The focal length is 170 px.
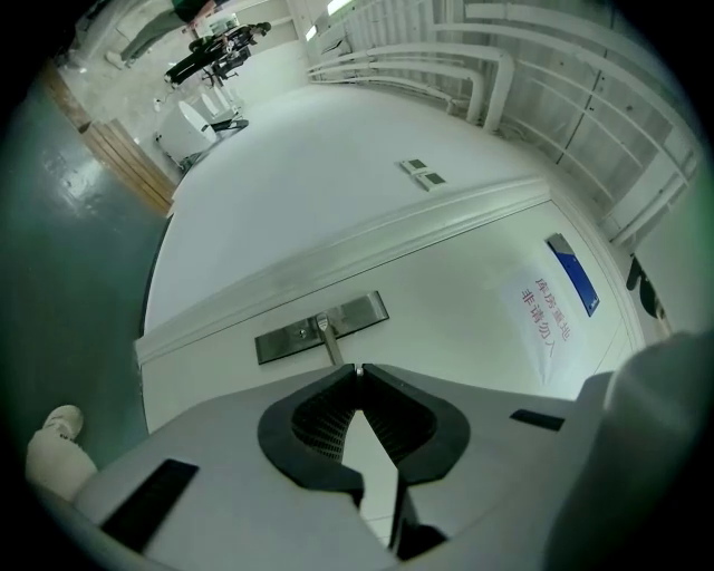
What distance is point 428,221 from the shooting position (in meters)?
0.418

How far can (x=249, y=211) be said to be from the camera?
58.1 centimetres

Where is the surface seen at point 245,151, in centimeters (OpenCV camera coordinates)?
(-85.2, -102.2, 96.3)

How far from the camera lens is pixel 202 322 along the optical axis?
0.407 m

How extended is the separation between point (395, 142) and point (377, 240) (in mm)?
621

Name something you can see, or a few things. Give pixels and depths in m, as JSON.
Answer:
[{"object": "lever handle", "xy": [329, 341], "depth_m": 0.346}]

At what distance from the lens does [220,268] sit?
47.5cm

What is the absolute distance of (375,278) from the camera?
0.397 metres

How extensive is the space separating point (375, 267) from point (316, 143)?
0.852 meters

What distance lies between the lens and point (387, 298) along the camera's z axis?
375 millimetres

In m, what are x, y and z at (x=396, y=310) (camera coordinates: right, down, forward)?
(0.088, 0.060, 0.361)

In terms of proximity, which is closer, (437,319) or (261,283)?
(437,319)

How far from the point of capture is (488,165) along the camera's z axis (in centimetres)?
51.6

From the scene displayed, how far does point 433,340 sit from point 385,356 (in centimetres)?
10.5

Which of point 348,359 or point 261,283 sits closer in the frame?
point 348,359

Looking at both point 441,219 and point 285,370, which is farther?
point 441,219

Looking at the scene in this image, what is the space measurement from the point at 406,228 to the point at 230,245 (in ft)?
1.934

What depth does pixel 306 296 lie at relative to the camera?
40.0cm
